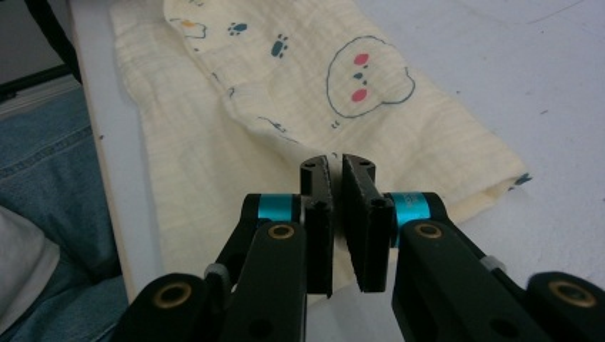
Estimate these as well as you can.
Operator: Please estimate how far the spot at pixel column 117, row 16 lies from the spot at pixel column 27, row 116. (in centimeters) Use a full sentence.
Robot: The distance from the spot at pixel column 117, row 16 to the spot at pixel column 27, row 116 is 15.4 centimeters.
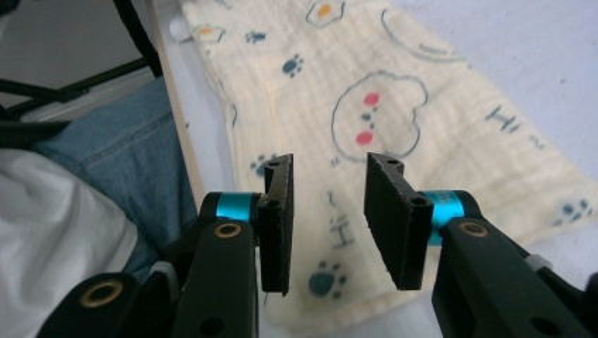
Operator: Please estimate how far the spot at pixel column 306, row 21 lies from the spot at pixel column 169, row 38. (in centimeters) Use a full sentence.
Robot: The distance from the spot at pixel column 306, row 21 to the spot at pixel column 169, row 38 is 12.0 centimeters.
